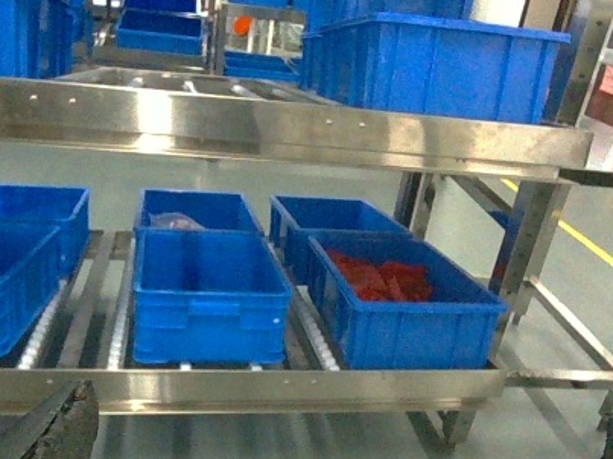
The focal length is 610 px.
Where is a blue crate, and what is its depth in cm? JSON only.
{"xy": [446, 333], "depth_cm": 130.4}
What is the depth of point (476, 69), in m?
1.074
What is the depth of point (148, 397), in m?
1.228
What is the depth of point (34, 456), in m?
0.081
